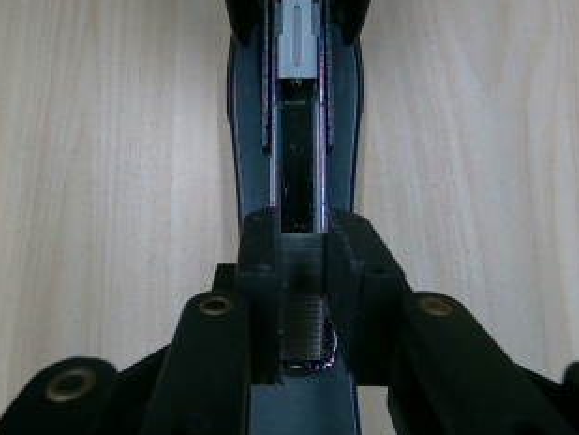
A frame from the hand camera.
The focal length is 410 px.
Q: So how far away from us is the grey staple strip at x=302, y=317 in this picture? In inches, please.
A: 4.1 inches
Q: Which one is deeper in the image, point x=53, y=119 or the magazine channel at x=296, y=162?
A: point x=53, y=119
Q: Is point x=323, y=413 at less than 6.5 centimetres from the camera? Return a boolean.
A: false
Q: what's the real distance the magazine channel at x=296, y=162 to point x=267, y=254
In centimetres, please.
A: 4.4 centimetres
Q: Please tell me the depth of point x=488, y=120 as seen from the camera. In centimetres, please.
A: 17.0 centimetres
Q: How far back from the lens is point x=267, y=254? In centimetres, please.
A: 7.9 centimetres
